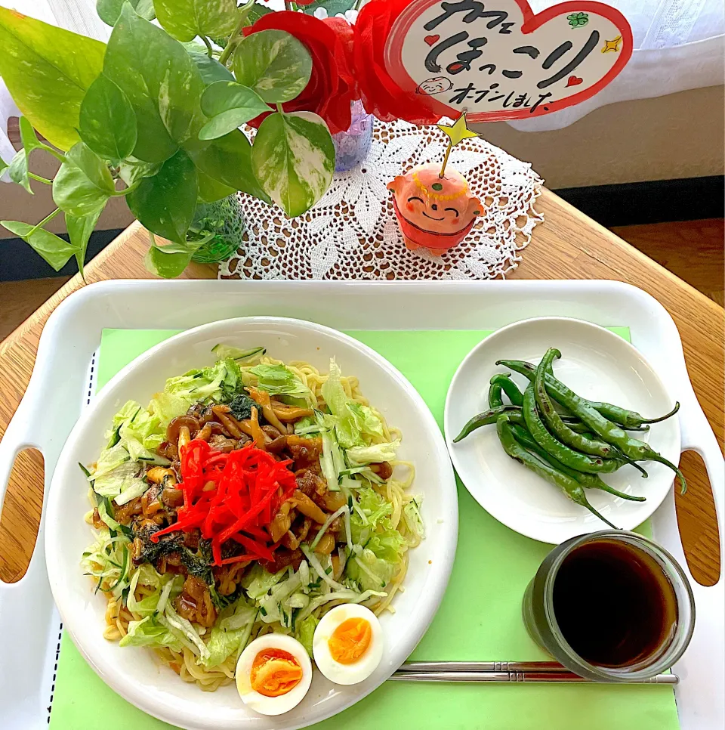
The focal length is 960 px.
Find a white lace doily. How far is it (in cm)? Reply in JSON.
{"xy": [373, 222], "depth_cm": 70.4}
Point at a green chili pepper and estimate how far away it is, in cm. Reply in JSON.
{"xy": [603, 408], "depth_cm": 61.9}
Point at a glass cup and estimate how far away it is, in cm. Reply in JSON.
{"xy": [616, 610], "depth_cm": 56.7}
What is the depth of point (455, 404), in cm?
62.6
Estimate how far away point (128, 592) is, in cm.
57.4
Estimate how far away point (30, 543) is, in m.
0.608
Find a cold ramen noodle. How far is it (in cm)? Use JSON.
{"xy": [245, 511], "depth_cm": 55.0}
